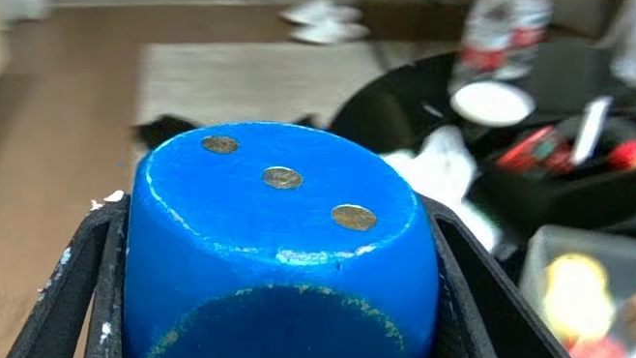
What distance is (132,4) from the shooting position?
7.656ft

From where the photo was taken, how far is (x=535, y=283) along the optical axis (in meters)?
0.670

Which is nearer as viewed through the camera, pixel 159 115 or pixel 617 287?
pixel 617 287

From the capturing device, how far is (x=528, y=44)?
44.07 inches

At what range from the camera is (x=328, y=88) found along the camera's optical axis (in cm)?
195.7

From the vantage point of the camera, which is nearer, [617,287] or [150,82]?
[617,287]

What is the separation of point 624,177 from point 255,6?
1798mm

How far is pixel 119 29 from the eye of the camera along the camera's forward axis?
2.165m

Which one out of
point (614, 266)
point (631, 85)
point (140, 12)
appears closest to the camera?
point (614, 266)

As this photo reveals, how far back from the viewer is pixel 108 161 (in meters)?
1.571

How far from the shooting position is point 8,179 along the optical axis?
147.3cm

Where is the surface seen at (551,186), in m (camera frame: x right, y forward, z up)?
(0.269, 0.814, -0.011)

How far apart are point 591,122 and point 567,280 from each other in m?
0.291

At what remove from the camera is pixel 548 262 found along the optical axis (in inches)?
28.42

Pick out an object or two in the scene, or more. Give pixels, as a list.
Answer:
- blue die [276, 293]

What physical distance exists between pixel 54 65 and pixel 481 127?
1.520 meters

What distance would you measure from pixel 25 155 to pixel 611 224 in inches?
52.02

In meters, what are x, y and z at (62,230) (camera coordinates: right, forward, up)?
(-0.572, 1.349, -0.111)
